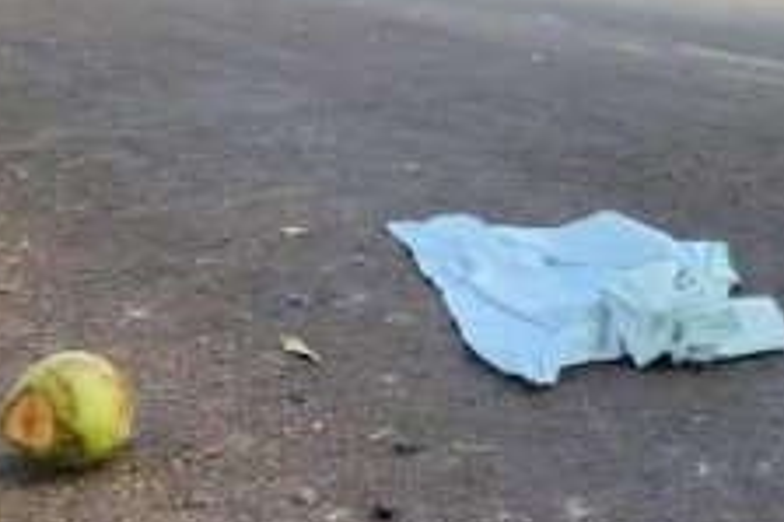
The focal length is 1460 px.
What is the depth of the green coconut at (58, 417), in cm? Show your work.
Edges: (0, 409), (133, 409)
Physical size ≈ 27.2 cm
Size in the image = 133 - 0 = 133 px
Distance from the camera = focal length × physical size / size in the image = 1460 × 27.2 / 133 = 298.6 cm
